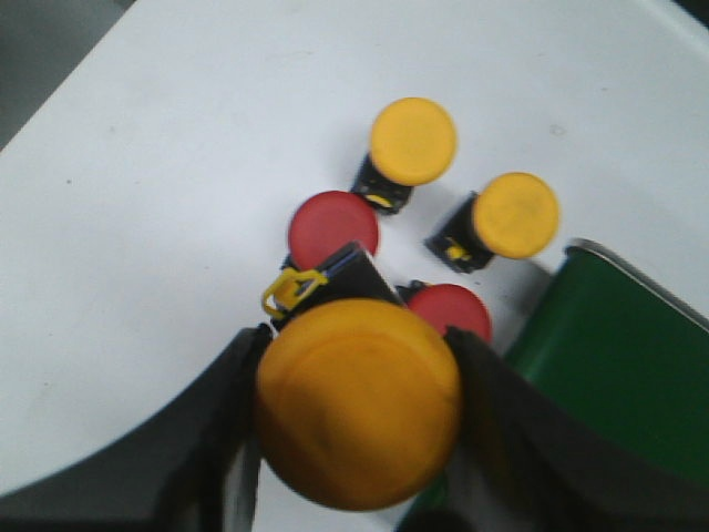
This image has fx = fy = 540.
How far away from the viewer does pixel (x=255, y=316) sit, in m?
Around 0.284 metres
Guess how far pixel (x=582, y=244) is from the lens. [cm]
Around 24.5 centimetres
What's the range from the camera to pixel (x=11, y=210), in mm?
Around 273 millimetres
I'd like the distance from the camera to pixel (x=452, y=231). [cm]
Around 26.6 centimetres
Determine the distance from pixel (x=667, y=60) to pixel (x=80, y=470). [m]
Around 0.380 metres
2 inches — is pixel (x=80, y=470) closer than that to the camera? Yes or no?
No
